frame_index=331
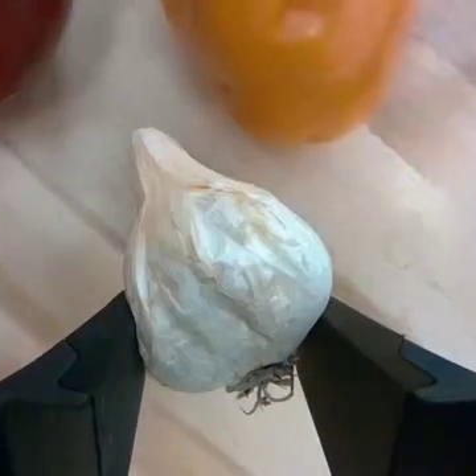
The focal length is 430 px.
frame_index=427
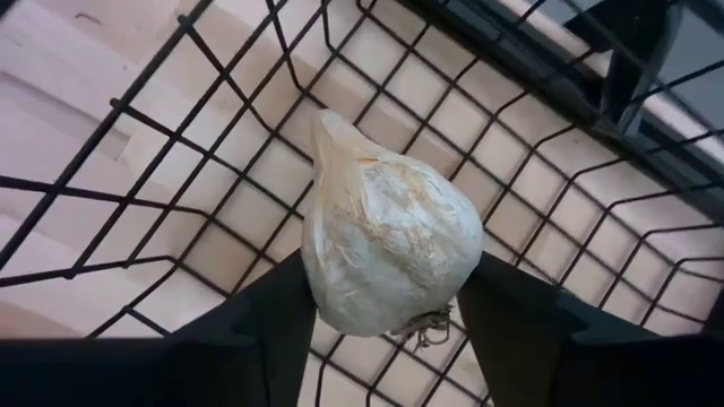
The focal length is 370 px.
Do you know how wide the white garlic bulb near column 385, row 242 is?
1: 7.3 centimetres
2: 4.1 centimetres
2: 4.1 centimetres
